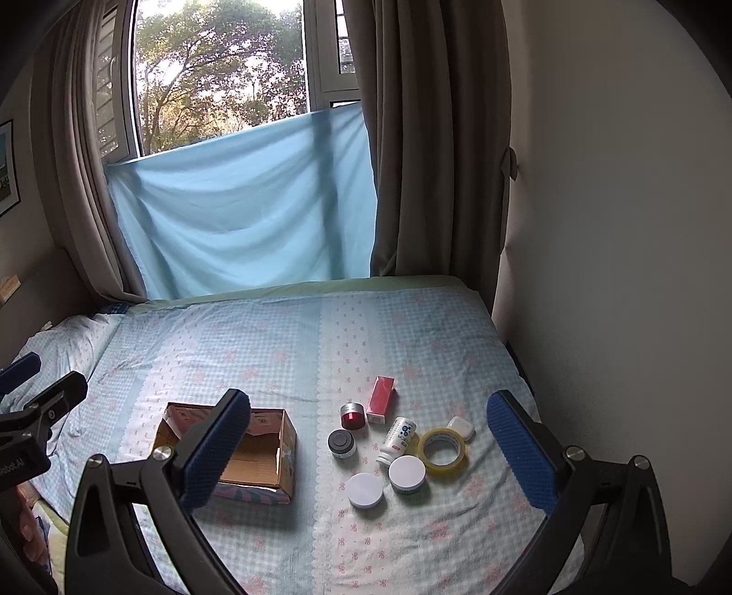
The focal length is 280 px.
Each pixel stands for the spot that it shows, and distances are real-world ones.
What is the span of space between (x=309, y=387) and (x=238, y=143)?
3.108 feet

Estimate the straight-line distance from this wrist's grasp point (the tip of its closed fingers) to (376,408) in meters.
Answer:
0.487

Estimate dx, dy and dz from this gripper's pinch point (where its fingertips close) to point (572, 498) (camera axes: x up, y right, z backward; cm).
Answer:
(-1.3, 5.4, 8.2)

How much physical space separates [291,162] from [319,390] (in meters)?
0.840

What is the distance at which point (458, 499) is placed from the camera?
431mm

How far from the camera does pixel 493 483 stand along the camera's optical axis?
0.441 m

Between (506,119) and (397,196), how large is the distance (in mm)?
467

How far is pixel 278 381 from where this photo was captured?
2.281ft

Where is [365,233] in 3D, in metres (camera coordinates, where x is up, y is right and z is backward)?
(0.336, -0.004, -1.157)

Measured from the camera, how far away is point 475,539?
0.354 meters

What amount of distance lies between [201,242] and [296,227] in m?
0.466

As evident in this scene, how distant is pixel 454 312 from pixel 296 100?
3.231ft

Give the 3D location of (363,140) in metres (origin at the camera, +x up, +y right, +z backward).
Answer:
(0.650, -0.013, -0.913)

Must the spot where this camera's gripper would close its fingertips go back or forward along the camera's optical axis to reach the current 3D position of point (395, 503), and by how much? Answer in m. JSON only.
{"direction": "forward", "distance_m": 0.316}

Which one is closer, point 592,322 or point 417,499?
point 417,499

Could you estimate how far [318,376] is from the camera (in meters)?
0.704

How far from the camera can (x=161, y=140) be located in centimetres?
81.8

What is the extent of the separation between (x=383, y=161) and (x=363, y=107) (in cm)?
20.8

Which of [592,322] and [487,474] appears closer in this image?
[487,474]

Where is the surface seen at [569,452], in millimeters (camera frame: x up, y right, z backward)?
(-45, 66, -65)

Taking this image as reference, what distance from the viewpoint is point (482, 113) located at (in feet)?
2.227

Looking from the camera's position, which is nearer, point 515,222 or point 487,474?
point 487,474

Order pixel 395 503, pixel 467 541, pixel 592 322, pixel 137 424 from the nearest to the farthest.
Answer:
pixel 467 541, pixel 395 503, pixel 592 322, pixel 137 424

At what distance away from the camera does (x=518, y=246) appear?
33.04 inches

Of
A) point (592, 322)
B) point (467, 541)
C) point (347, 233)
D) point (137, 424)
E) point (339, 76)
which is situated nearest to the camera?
point (467, 541)

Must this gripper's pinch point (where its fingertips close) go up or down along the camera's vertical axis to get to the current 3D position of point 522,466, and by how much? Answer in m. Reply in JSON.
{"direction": "down", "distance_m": 0.019}

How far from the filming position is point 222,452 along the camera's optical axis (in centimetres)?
8.4
